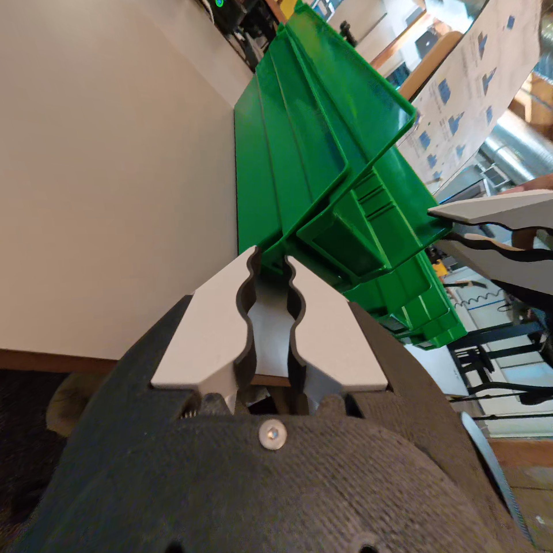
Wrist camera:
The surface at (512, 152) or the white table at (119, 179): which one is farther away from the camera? I think the surface at (512, 152).
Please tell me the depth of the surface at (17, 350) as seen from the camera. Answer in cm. The camera is 8.1 centimeters from the surface at (17, 350).
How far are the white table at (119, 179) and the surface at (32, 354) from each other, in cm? Looks like 10.4 centimeters.
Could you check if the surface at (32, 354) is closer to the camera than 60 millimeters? no
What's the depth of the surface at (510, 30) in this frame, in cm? About 49.2 centimeters.
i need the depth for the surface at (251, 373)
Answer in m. Roughly 0.074 meters.
